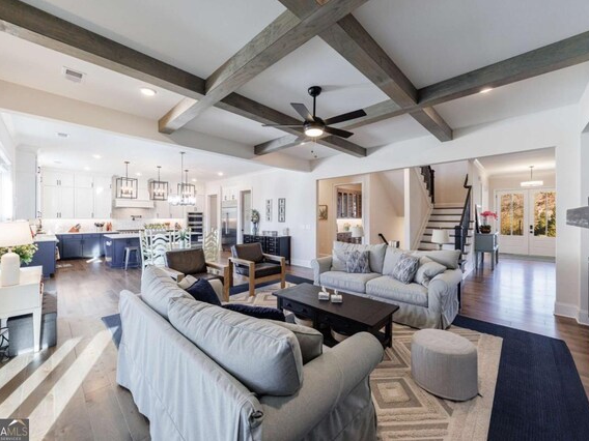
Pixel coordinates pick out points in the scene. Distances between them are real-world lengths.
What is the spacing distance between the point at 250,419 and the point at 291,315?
2.75m

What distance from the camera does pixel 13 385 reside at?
7.08 feet

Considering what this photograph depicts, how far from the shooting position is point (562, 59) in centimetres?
231

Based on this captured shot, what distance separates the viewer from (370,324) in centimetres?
244

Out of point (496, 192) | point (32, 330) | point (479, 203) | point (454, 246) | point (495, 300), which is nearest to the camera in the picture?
point (32, 330)

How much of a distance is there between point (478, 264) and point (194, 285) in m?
7.25

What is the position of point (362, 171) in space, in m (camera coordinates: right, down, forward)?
(1.48, -1.07, 5.86)

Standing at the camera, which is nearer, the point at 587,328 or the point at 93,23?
the point at 93,23

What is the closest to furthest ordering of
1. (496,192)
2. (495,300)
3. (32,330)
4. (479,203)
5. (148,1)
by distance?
(148,1) → (32,330) → (495,300) → (479,203) → (496,192)

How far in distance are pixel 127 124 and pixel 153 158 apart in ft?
9.66

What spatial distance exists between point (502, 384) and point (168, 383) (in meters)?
2.53

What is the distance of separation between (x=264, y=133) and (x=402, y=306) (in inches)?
138

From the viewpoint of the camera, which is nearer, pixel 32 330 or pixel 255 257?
pixel 32 330

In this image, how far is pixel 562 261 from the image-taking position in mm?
3677

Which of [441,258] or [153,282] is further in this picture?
[441,258]

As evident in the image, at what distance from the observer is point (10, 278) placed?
259 cm

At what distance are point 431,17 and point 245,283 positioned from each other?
4652 millimetres

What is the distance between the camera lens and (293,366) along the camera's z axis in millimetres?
1113

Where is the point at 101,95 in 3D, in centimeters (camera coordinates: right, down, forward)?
(-236, -153, 329)

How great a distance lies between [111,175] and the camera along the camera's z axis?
8763 mm

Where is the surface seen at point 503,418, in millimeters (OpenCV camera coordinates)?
(1425, 1353, 1841)

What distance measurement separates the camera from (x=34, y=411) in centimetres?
189

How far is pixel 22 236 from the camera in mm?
2684
